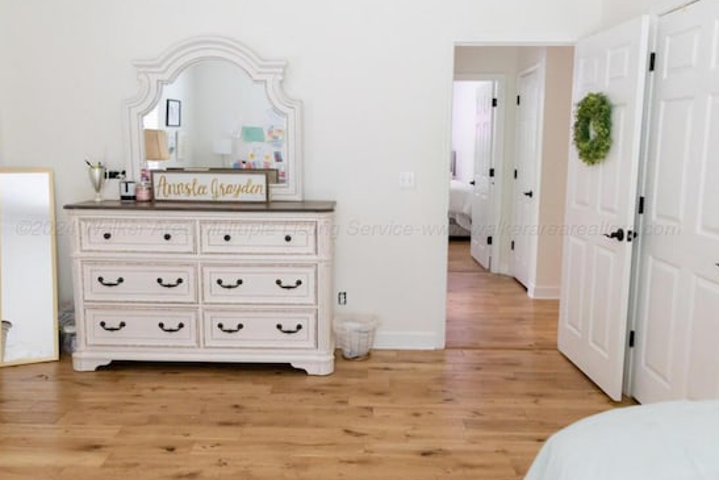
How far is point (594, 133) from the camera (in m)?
3.351
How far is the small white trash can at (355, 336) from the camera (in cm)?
387.9
